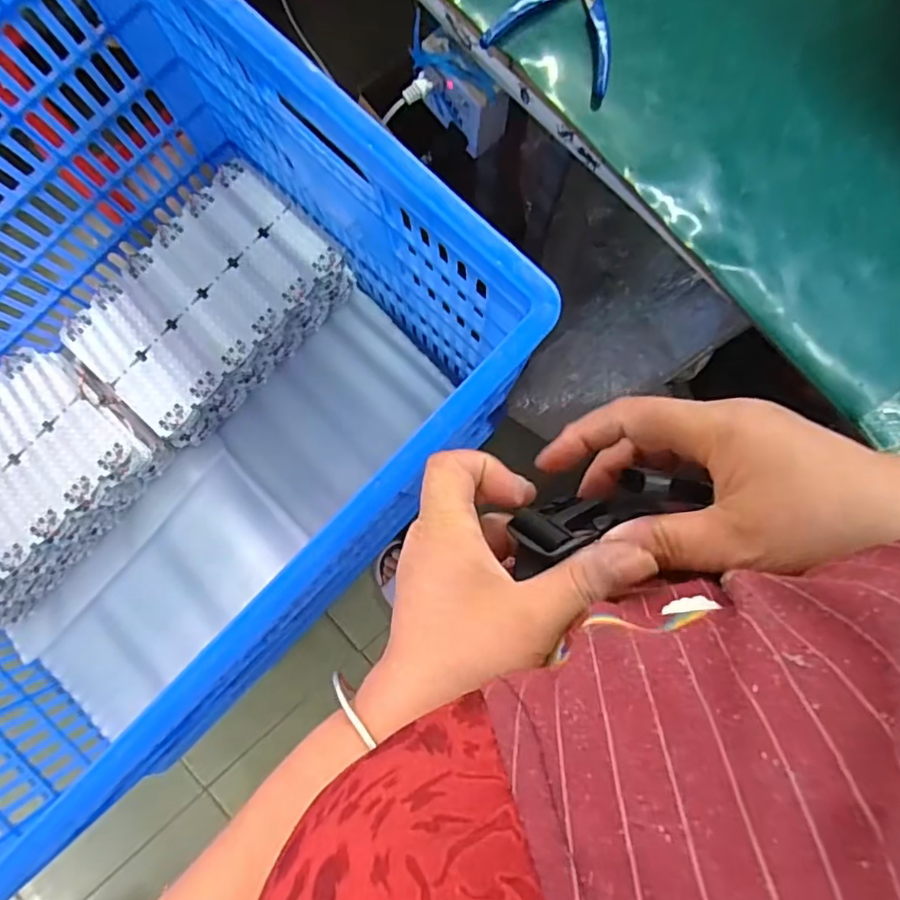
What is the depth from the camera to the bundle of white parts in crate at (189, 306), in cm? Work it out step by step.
Edge pixels: (116, 398), (303, 213)
Physical span across the view ≈ 32.8 cm
Span in the image = √((303 - 116)² + (398 - 213)²) = 263 px
Focal length ≈ 580 px
Distance from the camera = focal length × physical span / span in the image = 580 × 32.8 / 263 = 72.3 cm
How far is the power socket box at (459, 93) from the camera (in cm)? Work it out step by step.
Edge pixels: (421, 44), (502, 134)
Physical span across the view ≈ 12.1 cm
Span in the image = √((502 - 421)² + (134 - 44)²) = 121 px
Distance from the camera = focal length × physical span / span in the image = 580 × 12.1 / 121 = 58.0 cm
